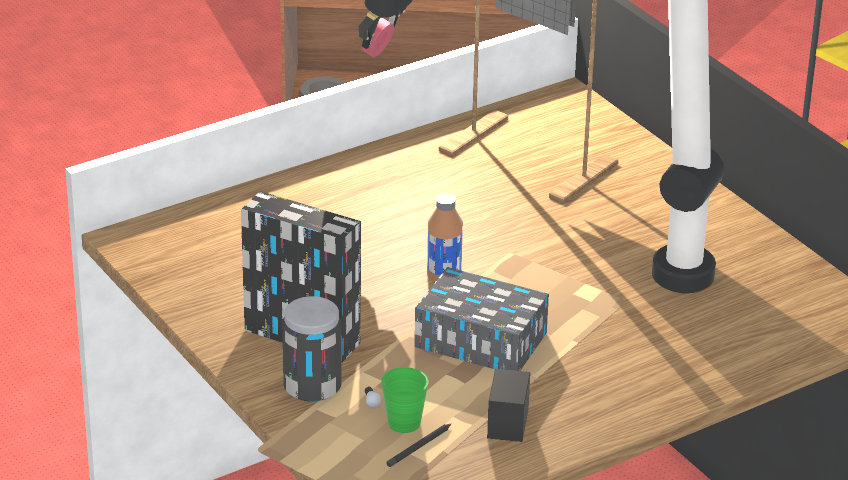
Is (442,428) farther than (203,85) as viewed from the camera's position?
No

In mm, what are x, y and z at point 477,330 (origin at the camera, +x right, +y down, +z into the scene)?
(79, 134, 3577)

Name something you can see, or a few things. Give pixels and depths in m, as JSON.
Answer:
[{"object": "box", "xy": [299, 264], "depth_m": 3.552}]

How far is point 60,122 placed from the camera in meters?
5.344

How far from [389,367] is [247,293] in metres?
0.243

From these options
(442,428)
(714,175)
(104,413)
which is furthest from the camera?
(104,413)

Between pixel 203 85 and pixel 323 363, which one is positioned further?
pixel 203 85

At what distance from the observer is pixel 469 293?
143.16 inches

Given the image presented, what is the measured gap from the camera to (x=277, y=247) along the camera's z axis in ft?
11.667

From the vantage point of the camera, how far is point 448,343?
3.613m

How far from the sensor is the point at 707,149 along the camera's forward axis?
366.7cm

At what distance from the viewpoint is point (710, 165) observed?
3691 millimetres

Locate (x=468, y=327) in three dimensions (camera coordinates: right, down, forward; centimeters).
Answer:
(6.6, 13.0, 358.1)

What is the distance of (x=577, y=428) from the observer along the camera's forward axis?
137.34 inches

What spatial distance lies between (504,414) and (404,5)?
28.73 inches

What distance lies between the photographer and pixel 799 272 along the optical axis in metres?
3.830

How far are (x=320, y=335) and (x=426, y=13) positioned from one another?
6.977ft

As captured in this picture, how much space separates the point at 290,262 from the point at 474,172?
0.596m
